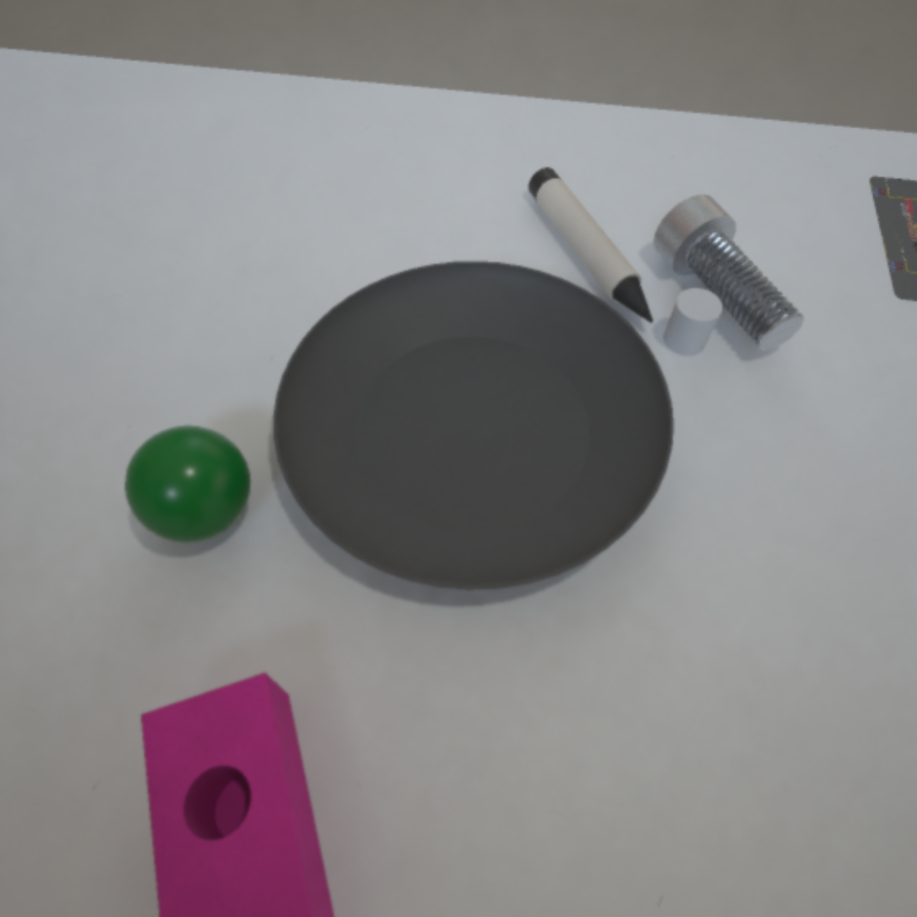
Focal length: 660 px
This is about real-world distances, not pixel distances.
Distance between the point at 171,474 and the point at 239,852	108 millimeters
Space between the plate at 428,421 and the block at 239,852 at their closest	43 millimeters
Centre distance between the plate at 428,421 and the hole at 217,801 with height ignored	148 millimeters
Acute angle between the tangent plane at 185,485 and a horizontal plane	36 degrees
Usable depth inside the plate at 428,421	17 millimeters
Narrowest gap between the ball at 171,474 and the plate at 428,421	10 millimeters
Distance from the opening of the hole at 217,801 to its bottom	25 millimeters
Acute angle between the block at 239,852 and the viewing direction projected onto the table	18 degrees
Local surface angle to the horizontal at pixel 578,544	36 degrees
